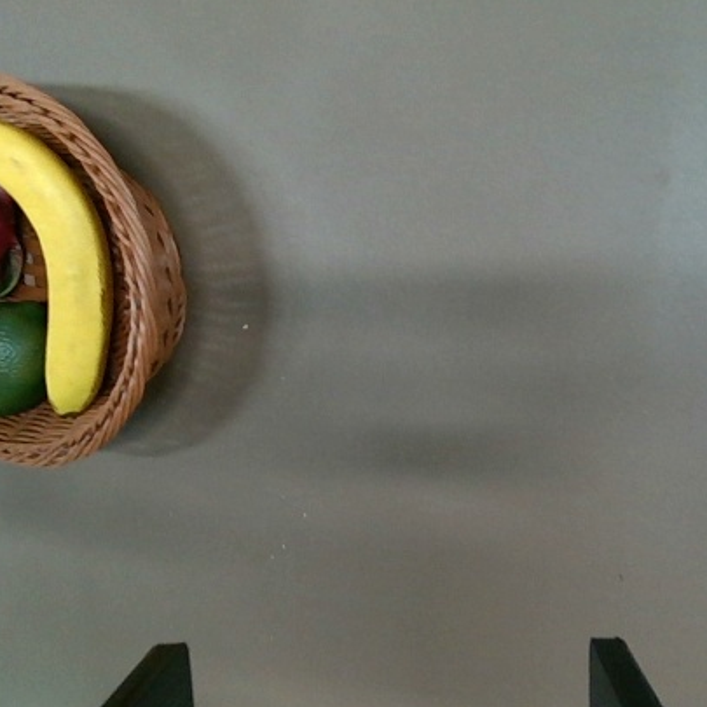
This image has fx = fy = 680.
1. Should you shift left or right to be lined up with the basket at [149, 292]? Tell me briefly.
Left, judging by the image.
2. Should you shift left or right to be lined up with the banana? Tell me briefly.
Left, judging by the image.
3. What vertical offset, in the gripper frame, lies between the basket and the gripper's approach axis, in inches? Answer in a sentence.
Offset is 3.9 inches up.
